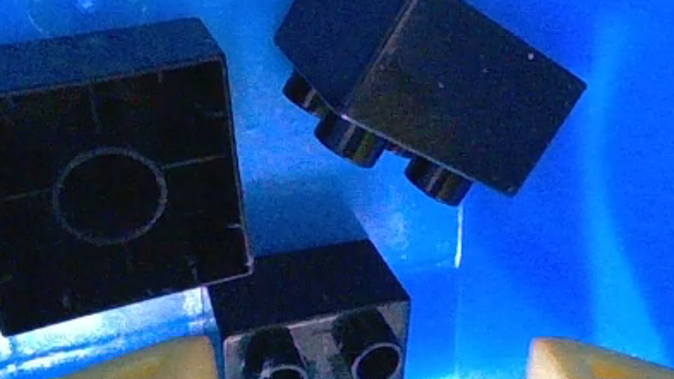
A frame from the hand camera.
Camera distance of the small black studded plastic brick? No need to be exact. Judging by eye, the small black studded plastic brick is 4 in from the camera.
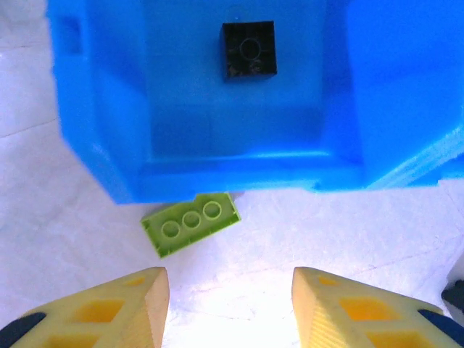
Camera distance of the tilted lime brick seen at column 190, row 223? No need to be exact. Judging by eye, the tilted lime brick seen at column 190, row 223 is 8 in from the camera.
